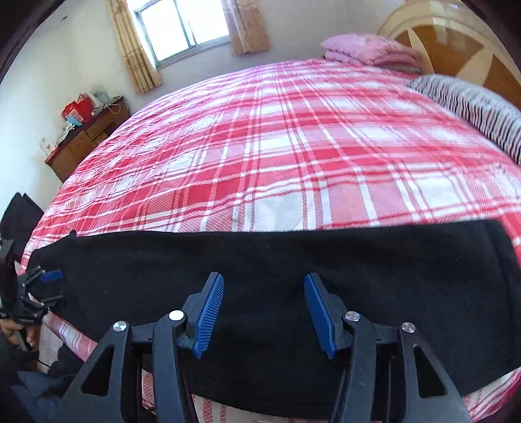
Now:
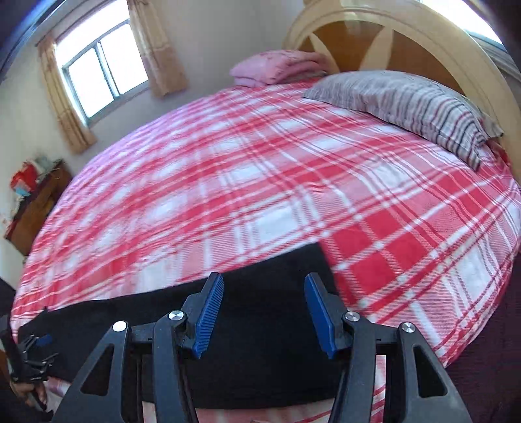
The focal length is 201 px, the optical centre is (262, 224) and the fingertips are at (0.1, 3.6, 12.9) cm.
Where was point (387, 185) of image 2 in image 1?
[510, 192]
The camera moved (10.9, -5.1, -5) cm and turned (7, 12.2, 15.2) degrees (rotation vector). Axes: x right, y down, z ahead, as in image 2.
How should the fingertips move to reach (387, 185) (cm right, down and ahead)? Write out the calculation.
Match in image 1: (510, 192)
Lens distortion: too large to triangulate
Estimated depth ≈ 20.5 cm
Right of the camera ≈ 15.1 cm
Down from the camera ≈ -4.7 cm
From the fingertips = (right, down, depth) − fingertips = (15.1, -4.7, 20.5) − (0.1, 3.6, 12.9) = (15.0, -8.3, 7.6) cm
Between the fingers? no
